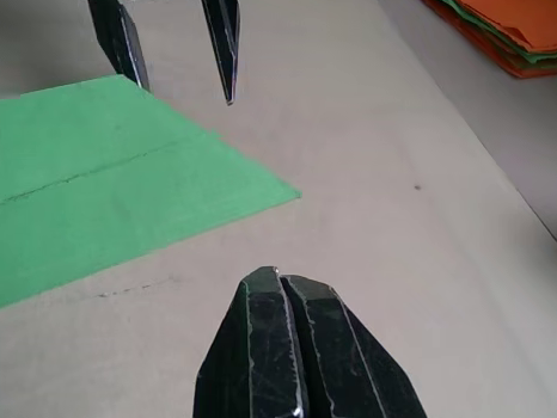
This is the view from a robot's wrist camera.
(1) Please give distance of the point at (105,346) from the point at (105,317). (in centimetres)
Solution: It comes to 1.2 cm.
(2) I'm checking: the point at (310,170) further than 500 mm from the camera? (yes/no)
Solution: no
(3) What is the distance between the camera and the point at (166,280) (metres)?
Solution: Around 0.182 m.
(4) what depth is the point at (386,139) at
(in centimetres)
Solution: 27.0 cm, roughly.
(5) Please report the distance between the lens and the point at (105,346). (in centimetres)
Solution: I'd estimate 16.0 cm.
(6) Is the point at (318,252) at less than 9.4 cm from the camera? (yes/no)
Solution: no
